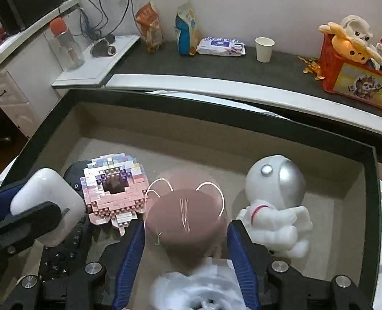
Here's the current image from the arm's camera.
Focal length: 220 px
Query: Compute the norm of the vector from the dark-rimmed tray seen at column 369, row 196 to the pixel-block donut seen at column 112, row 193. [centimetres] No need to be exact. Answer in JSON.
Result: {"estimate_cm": 19}
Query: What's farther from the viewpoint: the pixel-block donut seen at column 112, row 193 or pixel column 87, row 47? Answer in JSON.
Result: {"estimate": "pixel column 87, row 47"}
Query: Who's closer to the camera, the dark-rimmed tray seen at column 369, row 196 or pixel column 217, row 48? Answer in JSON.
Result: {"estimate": "dark-rimmed tray seen at column 369, row 196"}
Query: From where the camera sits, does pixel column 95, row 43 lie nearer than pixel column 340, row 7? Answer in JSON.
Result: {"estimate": false}
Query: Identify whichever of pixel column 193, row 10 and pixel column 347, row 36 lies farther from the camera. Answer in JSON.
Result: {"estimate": "pixel column 193, row 10"}
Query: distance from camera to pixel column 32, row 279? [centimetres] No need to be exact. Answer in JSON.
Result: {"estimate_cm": 6}
